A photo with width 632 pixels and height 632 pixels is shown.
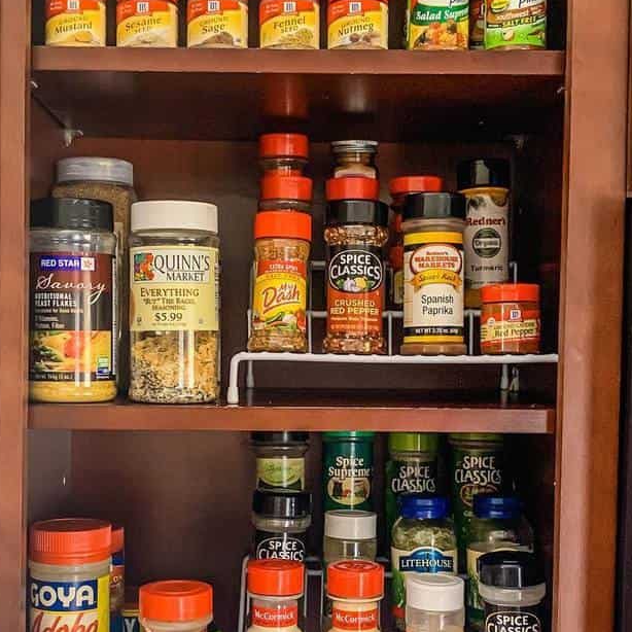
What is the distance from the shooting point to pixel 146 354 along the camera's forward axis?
37.0 inches

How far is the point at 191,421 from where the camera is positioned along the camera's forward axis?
34.7 inches

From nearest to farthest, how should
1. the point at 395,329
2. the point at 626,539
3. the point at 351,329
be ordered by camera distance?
1. the point at 626,539
2. the point at 351,329
3. the point at 395,329

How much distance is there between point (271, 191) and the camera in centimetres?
103

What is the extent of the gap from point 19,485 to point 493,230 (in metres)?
0.58

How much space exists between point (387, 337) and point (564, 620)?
405 mm

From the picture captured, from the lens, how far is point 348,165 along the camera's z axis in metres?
1.10

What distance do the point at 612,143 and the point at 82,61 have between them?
1.59ft

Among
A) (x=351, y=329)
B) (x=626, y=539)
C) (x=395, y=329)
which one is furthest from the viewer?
(x=395, y=329)

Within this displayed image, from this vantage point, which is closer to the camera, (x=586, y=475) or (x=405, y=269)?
(x=586, y=475)

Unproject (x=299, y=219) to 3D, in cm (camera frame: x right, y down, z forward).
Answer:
(-2, -10, 100)

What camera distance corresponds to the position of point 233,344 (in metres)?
1.22

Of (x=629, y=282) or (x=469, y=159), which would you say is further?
(x=469, y=159)

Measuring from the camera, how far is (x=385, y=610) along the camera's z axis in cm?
114

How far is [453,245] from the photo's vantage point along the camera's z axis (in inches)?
39.7

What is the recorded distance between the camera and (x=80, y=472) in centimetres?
119

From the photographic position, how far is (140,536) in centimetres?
119

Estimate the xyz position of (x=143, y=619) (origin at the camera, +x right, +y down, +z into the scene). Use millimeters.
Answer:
(-167, 293, 903)

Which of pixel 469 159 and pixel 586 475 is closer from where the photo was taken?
pixel 586 475

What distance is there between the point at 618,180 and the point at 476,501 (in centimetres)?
38

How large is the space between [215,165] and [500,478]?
1.71ft

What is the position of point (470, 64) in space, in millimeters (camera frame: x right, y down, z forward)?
(141, -228, 898)

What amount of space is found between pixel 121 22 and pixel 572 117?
439mm
